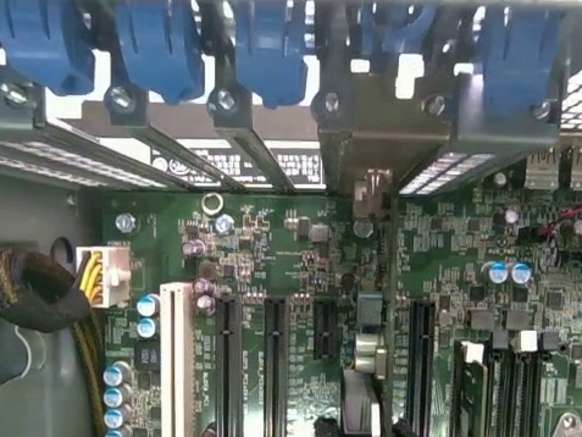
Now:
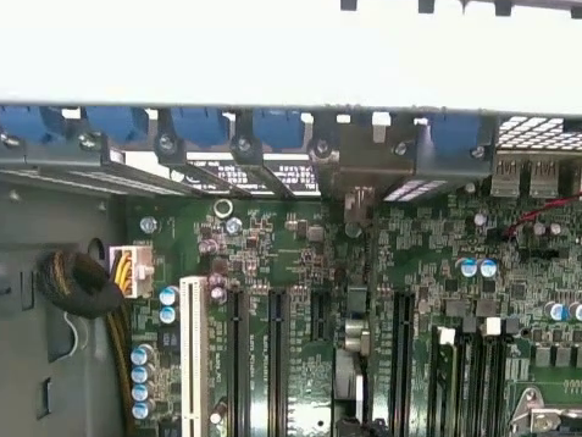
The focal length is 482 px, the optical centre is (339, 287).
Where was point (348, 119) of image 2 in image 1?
[366, 66]
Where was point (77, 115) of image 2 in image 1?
[1, 59]
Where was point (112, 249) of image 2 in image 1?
[80, 250]
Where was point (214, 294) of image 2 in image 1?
[200, 304]
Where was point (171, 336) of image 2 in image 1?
[150, 352]
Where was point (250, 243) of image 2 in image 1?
[244, 244]
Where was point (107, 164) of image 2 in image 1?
[43, 126]
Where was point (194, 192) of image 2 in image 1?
[178, 184]
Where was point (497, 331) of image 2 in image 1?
[533, 347]
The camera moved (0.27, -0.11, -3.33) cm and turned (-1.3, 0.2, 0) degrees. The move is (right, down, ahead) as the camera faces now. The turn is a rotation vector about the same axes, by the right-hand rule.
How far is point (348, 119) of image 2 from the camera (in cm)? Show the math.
Same point in image 1: (366, 66)
Lens distortion: small
With the camera's turn undone = (366, 66) rotated by (1.3, -0.2, 0) degrees = (365, 53)
Disparity in y = 53 - 119 = -66 px
Pixels from centre = 53 - 287 = -234 px
Depth = (focal length * move down - pixels from centre * move ahead) / disparity = (482 * (-0.11) - (-234) * (-3.33)) / (-66) = (-53.02 - 779.22) / (-66) = -832.24 / (-66) = 12.6 cm
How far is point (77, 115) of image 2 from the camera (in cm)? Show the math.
Same point in image 1: (1, 59)
Lens distortion: small
With the camera's turn undone = (1, 59) rotated by (1.3, -0.2, 0) degrees = (-5, 45)
Disparity in x = -5 - 77 = -82 px
Pixels from centre = -5 - 339 = -344 px
Depth = (focal length * move right - pixels from centre * move ahead) / disparity = (482 * 0.27 - (-344) * (-3.33)) / (-82) = (130.14 - 1145.52) / (-82) = -1015.38 / (-82) = 12.4 cm
